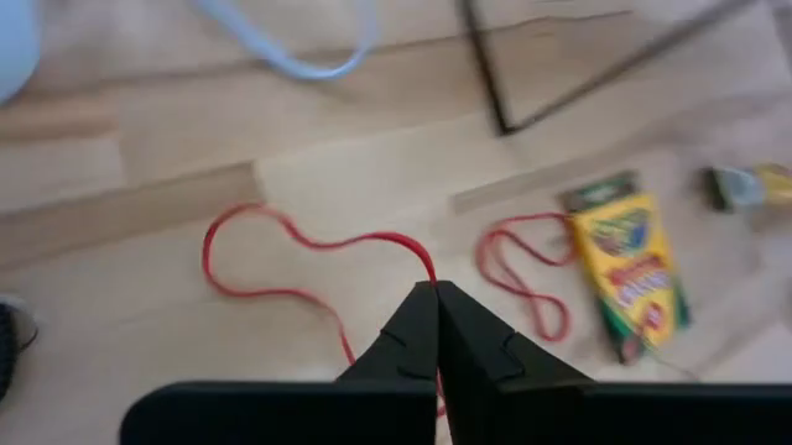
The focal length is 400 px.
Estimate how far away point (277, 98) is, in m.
0.203
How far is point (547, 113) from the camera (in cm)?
26.9
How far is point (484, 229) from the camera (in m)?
0.237
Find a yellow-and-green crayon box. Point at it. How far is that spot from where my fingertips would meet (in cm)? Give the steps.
Where the fingertips would meet: at (436, 296), depth ~ 11.0 cm
Yellow-and-green crayon box: at (620, 235), depth ~ 26.1 cm
Forward = object depth - fingertip depth = 26.1 - 11.0 = 15.1 cm
Right of the fingertips ~ 13.5 cm
Down from the fingertips ~ -1.3 cm
Total distance = sqrt(forward**2 + right**2 + down**2) = sqrt(15.1**2 + 13.5**2 + (-1.3)**2) = 20.3 cm
